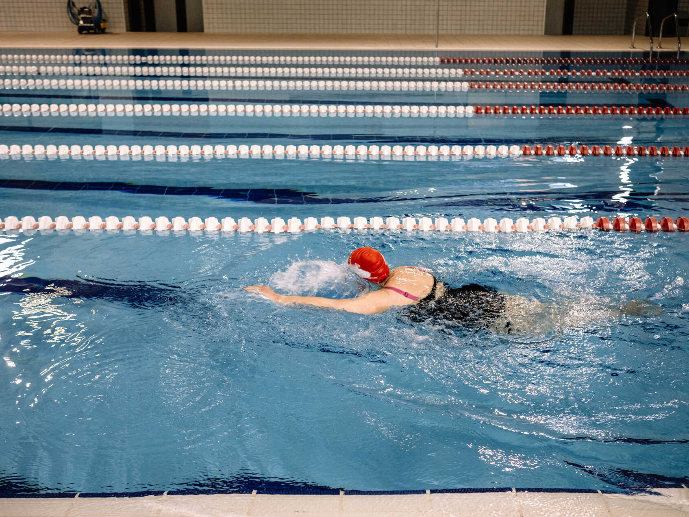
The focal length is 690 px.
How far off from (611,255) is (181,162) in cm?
409

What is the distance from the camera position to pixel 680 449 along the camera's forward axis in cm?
277

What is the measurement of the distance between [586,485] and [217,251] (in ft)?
9.54

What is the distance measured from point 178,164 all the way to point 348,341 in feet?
12.2

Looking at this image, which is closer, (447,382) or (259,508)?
(259,508)

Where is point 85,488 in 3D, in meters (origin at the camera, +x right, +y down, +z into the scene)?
(-0.96, 0.85, 2.55)

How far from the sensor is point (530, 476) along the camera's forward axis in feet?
8.61

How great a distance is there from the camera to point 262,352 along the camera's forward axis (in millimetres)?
3533

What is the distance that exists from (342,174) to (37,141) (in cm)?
338

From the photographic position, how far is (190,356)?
3.49 m

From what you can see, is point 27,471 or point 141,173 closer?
point 27,471

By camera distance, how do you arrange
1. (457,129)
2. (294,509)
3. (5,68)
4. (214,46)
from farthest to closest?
1. (214,46)
2. (5,68)
3. (457,129)
4. (294,509)

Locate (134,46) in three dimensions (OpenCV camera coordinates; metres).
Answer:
(-3.94, -3.98, 12.94)

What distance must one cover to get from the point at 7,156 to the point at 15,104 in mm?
2430

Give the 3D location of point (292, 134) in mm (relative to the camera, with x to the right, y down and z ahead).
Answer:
(-568, -1369, 7596)

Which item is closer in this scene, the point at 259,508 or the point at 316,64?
the point at 259,508

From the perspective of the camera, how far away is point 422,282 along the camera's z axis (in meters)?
3.77

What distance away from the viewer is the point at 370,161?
677 cm

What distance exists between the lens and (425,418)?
9.92 ft

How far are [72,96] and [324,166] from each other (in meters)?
4.59

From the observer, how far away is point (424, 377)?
3.31 metres

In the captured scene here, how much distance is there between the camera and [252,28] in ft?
51.4

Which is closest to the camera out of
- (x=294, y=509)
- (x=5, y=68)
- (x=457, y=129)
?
(x=294, y=509)
